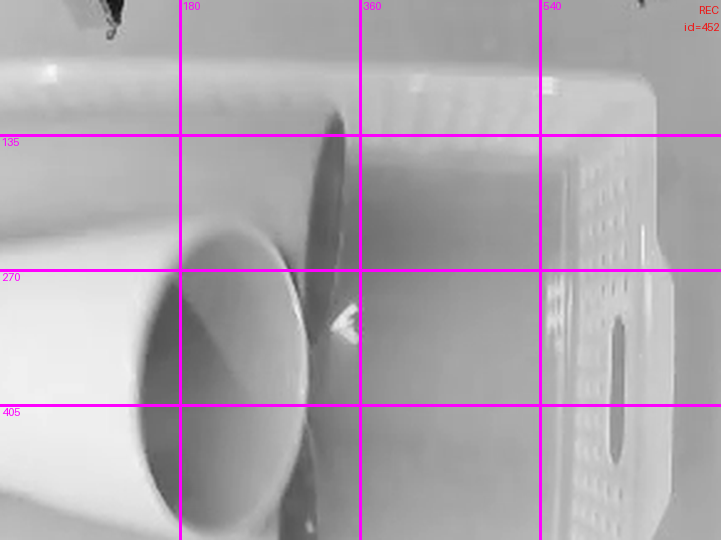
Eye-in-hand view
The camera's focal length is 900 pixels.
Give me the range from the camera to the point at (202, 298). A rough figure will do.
Approximately 28 cm.
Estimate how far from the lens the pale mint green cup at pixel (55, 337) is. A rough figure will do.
Approximately 21 cm.
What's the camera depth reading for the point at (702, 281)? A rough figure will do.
Approximately 36 cm.
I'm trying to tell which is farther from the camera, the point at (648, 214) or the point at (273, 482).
The point at (648, 214).
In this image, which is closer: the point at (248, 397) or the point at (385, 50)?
The point at (248, 397).
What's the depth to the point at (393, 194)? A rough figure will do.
Approximately 36 cm.
